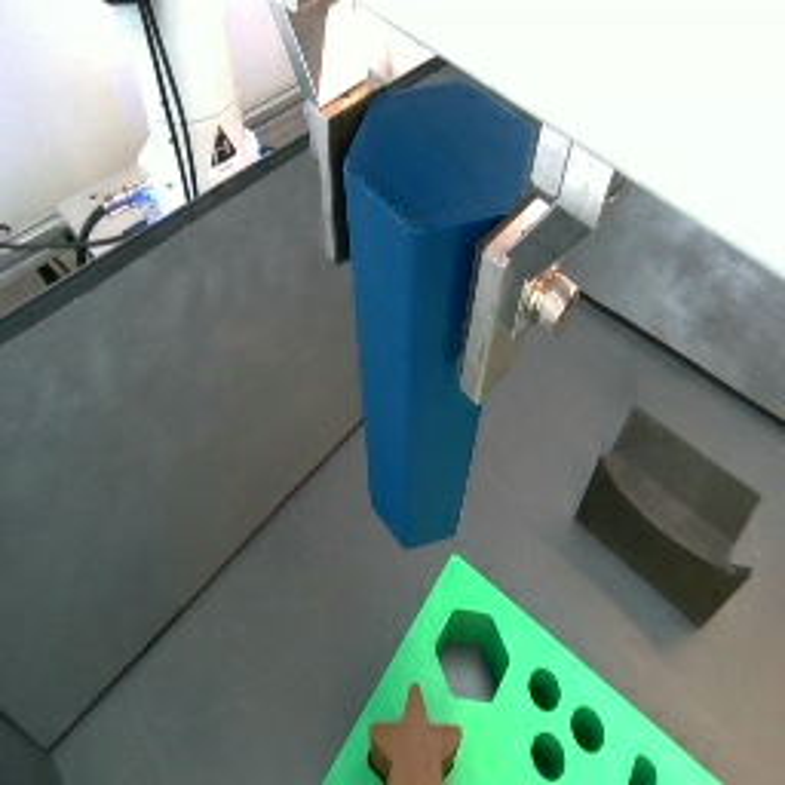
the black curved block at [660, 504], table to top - 64mm.
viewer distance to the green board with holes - 324mm.
